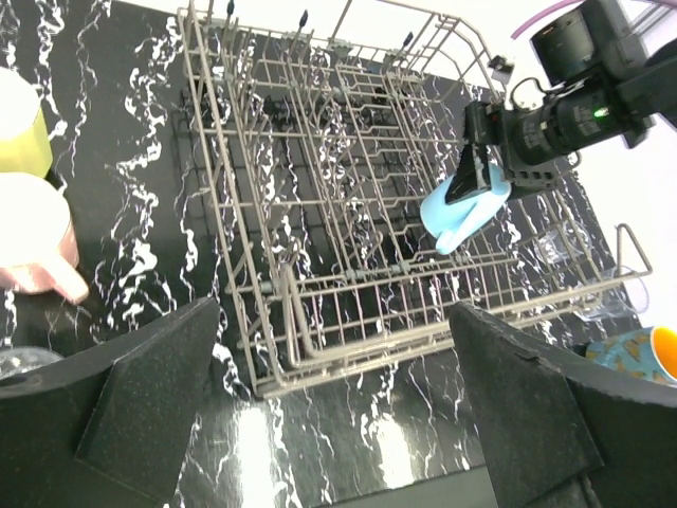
If the handle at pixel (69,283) and the light blue mug at pixel (452,222) traded places in a tray, with the light blue mug at pixel (452,222) moving to where the handle is, which way in the image would the light blue mug at pixel (452,222) move, right or left?
left
Making a collage where they overlap and the real depth order is kept, which of the light blue mug at pixel (452,222) or the handle goes behind?
the light blue mug
From the camera's view, to catch the handle before it topples sideways into the light blue mug at pixel (452,222), put the support on its left or right side?
right
To make the light blue mug at pixel (452,222) as far from the camera as the handle, which way would the light blue mug at pixel (452,222) need to move, toward the camera or away from the camera?
toward the camera
Between saying the pink mug at pixel (38,248) is on the photo's right and saying it is on the photo's left, which is the mistake, the first or the second?
the first
